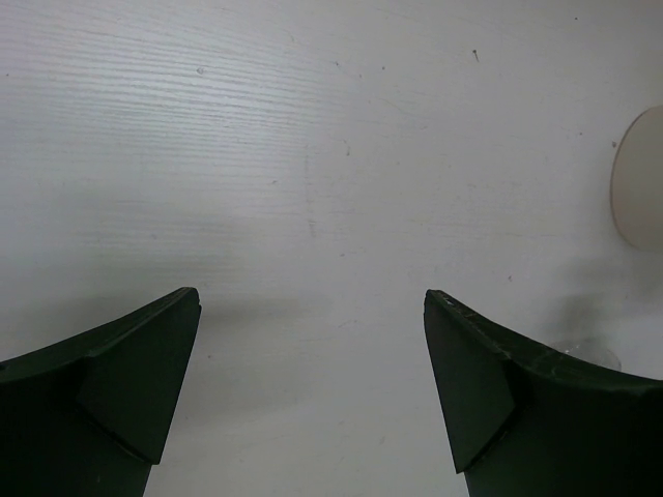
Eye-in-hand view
Hey, which is nearer the camera, the point at (386, 432) or the point at (600, 162)?
The point at (386, 432)
If I'm looking through this camera, how far away is the point at (630, 115)?
~41.7 centimetres
Work out which of the point at (478, 297) and the point at (27, 462) is closer to the camera.
The point at (27, 462)
Depth to the point at (264, 438), please.
~29.9 centimetres
The point at (423, 446) is less than 20 centimetres from camera, true?
No
Please compute the straight-line distance between the point at (27, 462) and the point at (600, 162).
~49.2 centimetres
